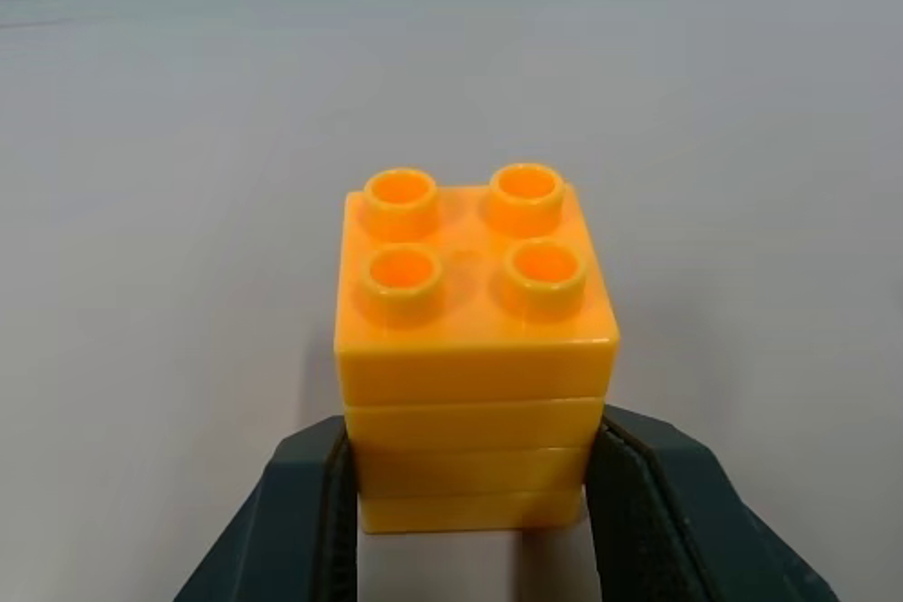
Q1. The yellow-orange cube — how long is it? Measure in inches.
A1. 1.8 inches.

Q2. What is the depth value of the yellow-orange cube? Measure in inches.
A2. 3.1 inches.

Q3. I'd like to know the width of the yellow-orange cube. Measure in inches.
A3. 1.2 inches.

